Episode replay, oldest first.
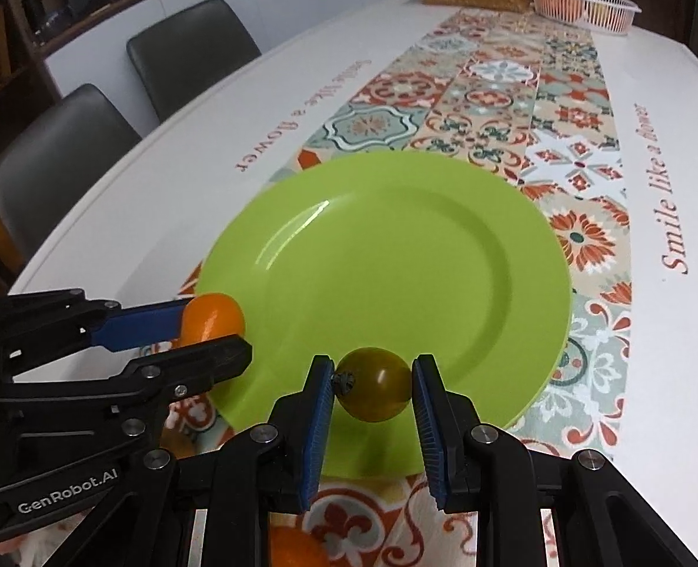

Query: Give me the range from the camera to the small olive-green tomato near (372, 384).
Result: 0.109 meters.
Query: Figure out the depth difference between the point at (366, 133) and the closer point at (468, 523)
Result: 0.192 meters.
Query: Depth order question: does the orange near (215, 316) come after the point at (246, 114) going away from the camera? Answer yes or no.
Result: No.
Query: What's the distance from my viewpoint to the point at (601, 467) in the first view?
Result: 0.056 meters.
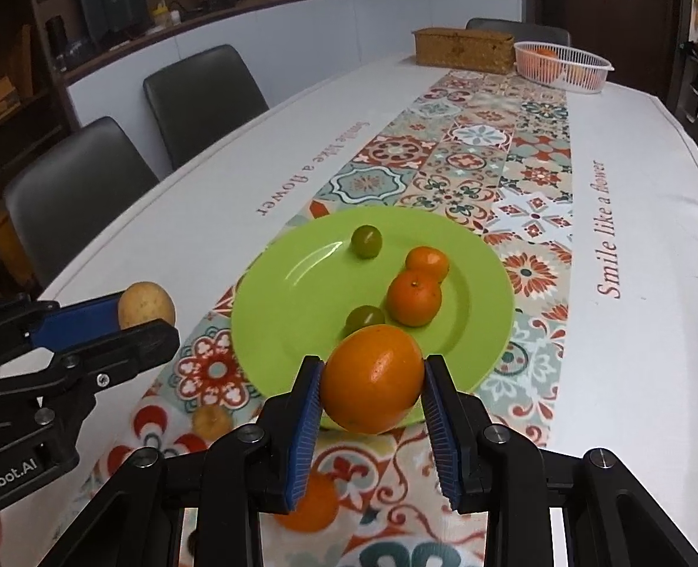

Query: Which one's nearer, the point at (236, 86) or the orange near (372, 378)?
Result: The orange near (372, 378).
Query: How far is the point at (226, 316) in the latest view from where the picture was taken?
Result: 0.308 meters.
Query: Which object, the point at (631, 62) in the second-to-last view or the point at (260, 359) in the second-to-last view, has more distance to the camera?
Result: The point at (631, 62) in the second-to-last view.
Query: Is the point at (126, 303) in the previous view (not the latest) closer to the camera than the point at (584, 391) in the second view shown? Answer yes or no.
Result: No.
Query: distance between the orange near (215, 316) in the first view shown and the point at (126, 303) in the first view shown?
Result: 0.159 meters.
